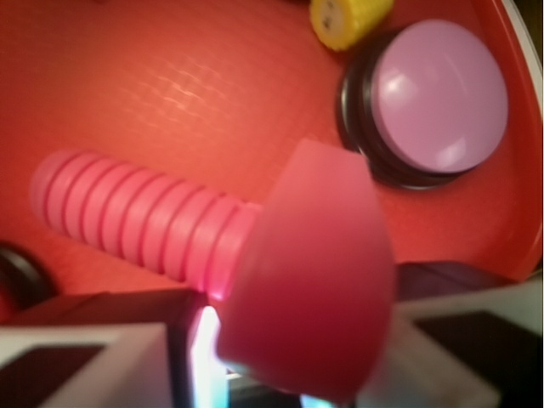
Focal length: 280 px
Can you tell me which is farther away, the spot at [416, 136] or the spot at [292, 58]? spot at [292, 58]
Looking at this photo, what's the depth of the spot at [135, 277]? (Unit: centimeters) 15.7
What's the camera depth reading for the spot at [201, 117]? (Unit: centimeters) 15.2
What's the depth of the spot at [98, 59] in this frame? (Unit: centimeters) 14.7
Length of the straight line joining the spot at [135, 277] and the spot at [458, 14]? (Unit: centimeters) 25.0
